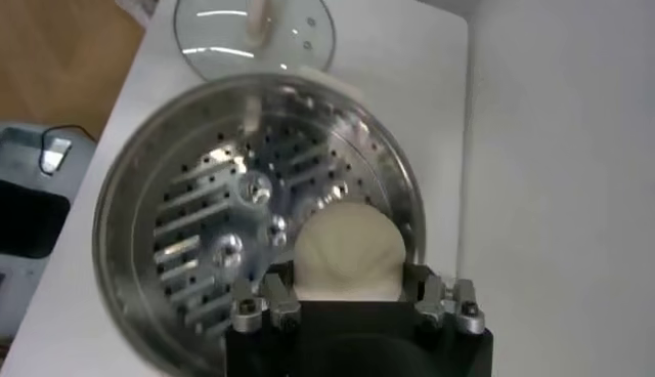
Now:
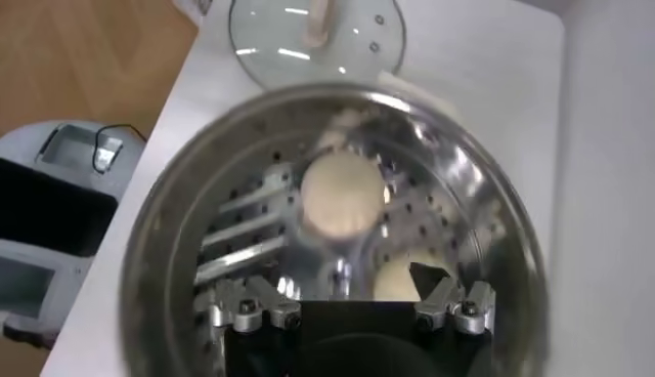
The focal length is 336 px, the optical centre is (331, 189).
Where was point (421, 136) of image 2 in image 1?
[335, 115]
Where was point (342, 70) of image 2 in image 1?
[283, 66]
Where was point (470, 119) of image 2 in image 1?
[393, 106]
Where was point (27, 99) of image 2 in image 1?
out of view
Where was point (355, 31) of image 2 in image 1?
[294, 31]
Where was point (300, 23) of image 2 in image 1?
[240, 23]
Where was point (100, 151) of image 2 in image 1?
[47, 153]
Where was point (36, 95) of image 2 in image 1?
out of view
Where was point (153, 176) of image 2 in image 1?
[109, 165]
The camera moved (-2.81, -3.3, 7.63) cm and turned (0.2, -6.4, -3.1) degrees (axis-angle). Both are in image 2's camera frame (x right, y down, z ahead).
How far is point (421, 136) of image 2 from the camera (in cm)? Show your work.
In image 1: (335, 115)
Lens distortion: small
With the camera's turn undone = (335, 115) rotated by (-0.2, 6.4, 3.1) degrees = (377, 117)
Disparity in x = 377 - 421 = -44 px
Pixels from centre = 377 - 331 = 46 px
Depth = (focal length * move right - pixels from centre * move ahead) / disparity = (336 * (-2.81) - 46 * 7.63) / (-44) = (-944.16 - 350.98) / (-44) = -1295.14 / (-44) = 29.4 cm
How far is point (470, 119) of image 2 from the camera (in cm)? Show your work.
In image 1: (393, 106)
Lens distortion: small
With the camera's turn undone = (393, 106) rotated by (-0.2, 6.4, 3.1) degrees = (437, 110)
Disparity in x = 437 - 470 = -33 px
Pixels from centre = 437 - 331 = 106 px
Depth = (focal length * move right - pixels from centre * move ahead) / disparity = (336 * (-2.81) - 106 * 7.63) / (-33) = (-944.16 - 808.78) / (-33) = -1752.94 / (-33) = 53.1 cm
